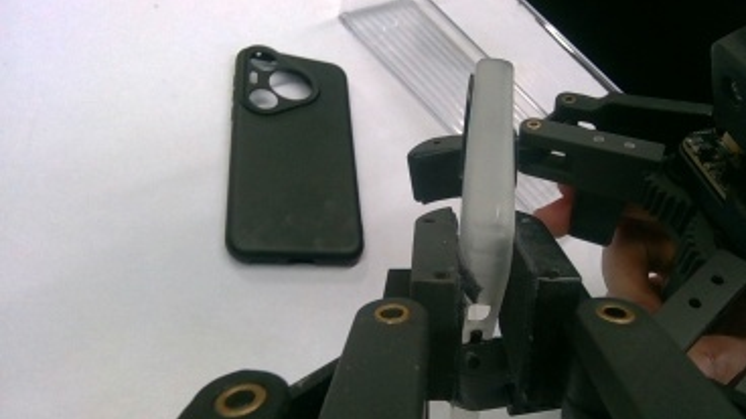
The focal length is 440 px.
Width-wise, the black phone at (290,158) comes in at 74 millimeters.
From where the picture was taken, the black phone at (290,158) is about 273 millimeters away.
